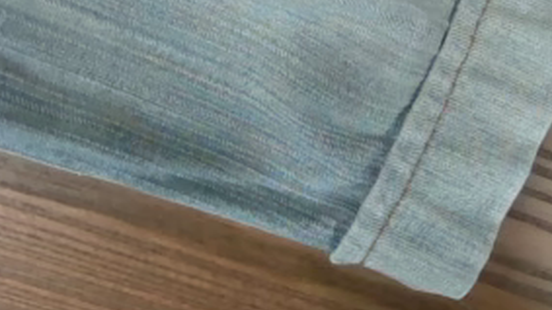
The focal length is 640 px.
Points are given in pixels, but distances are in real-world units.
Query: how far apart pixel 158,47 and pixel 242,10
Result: 2.1 cm
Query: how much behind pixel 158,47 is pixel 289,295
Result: 3.6 cm
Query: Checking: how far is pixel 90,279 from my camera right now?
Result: 19.1 cm
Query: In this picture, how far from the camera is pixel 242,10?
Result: 14.5 cm
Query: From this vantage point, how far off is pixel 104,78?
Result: 15.1 cm
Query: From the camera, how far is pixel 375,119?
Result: 14.4 cm
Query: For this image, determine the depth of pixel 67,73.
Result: 15.1 cm
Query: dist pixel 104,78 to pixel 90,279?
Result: 6.8 cm
